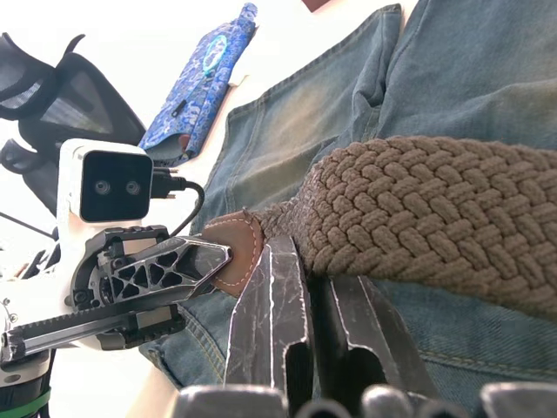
Say the depth of the braided belt at (x=418, y=222). Answer in mm. No need to be exact. Return JSON.

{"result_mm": 66}

What's the camera's distance to the surface at (x=251, y=158) (mm)? No need to be exact. Return JSON.

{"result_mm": 409}

Depth estimate for the surface at (x=489, y=168), please. Answer in mm. No need to be exact. Return JSON.

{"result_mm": 68}

Find the distance between the surface at (x=438, y=81) and the braided belt at (x=418, y=222). Answer in mm. No need to be exact. Return JSON.

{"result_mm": 220}

Checking: how far is the surface at (x=503, y=377) from my camera right now (mm)? No need to be exact. Return JSON.

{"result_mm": 130}

